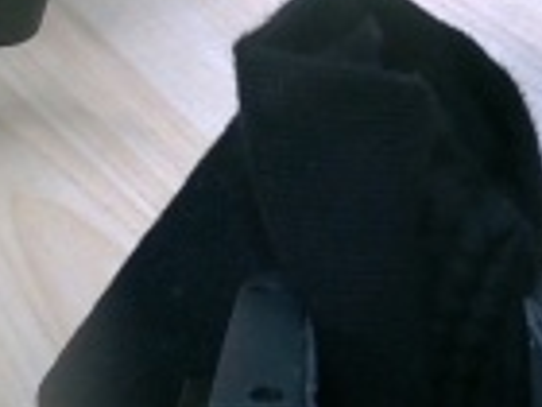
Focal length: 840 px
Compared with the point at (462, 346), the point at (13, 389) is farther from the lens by 7.8 centimeters.
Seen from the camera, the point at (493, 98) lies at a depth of 10.6 centimeters.
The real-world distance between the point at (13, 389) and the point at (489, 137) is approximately 11.0 centimeters.
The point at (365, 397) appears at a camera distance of 8.8 centimeters.
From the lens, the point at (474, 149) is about 9.9 centimeters away.
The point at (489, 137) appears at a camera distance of 10.3 centimeters.
